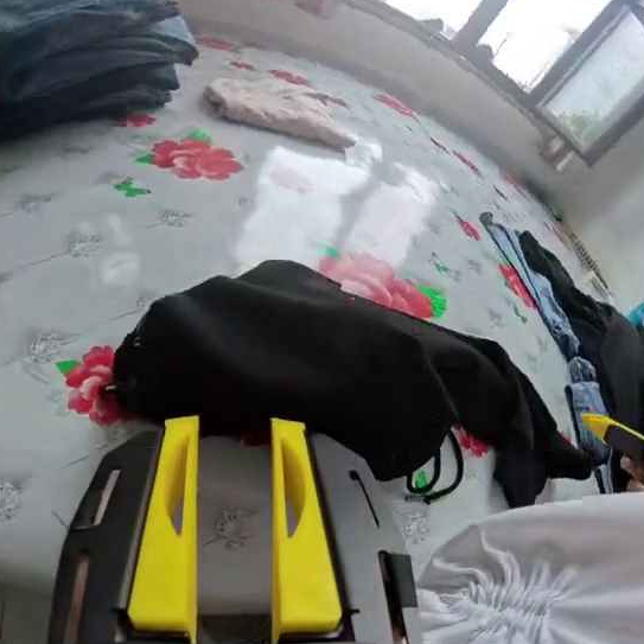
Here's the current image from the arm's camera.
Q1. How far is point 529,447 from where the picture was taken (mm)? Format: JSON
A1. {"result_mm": 431}

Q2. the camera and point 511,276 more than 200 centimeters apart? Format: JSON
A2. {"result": false}

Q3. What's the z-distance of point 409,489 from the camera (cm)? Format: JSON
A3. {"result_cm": 32.0}

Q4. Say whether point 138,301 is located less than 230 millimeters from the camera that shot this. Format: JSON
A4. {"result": false}

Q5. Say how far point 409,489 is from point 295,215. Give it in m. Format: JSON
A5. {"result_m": 0.416}

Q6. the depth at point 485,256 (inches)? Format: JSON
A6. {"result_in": 31.4}

